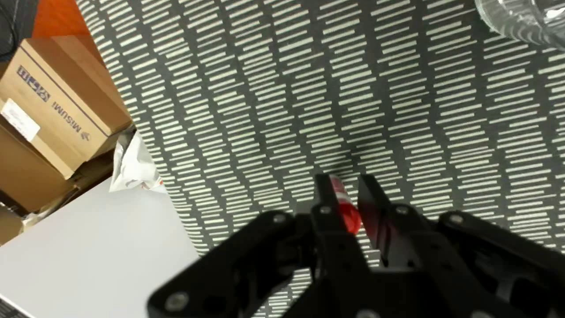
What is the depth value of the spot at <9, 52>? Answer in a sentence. The camera is 40.2 inches from the spot at <9, 52>.
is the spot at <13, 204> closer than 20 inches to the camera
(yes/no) No.
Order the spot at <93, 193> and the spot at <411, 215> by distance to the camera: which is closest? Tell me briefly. The spot at <411, 215>, I think.
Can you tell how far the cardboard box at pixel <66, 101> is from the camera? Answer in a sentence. That's 31.0 inches.
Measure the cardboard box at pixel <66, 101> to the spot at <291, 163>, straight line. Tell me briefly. Around 29.4 inches, point to point.
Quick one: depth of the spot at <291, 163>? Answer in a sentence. Its depth is about 11.4 inches.
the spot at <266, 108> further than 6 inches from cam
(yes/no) Yes.
